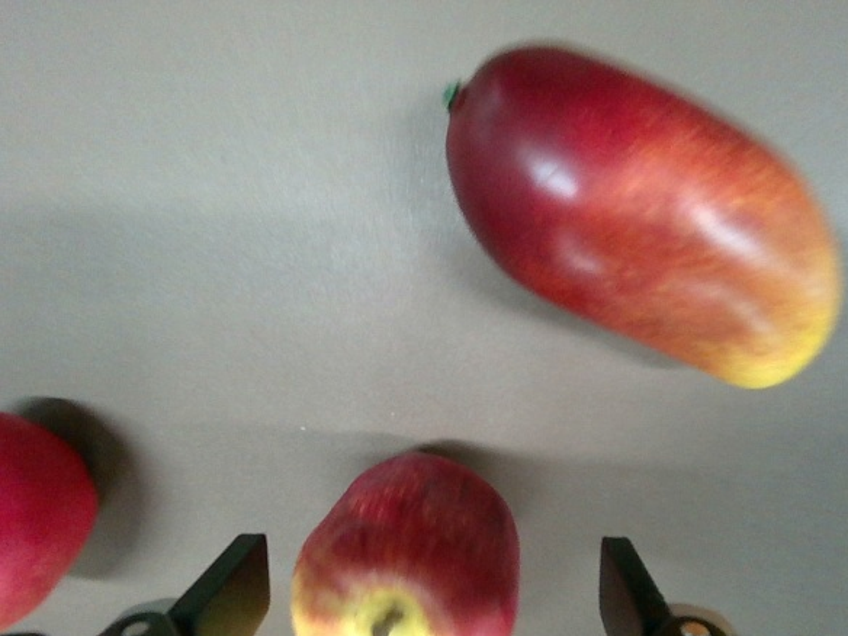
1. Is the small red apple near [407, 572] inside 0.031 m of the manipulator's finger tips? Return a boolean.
True
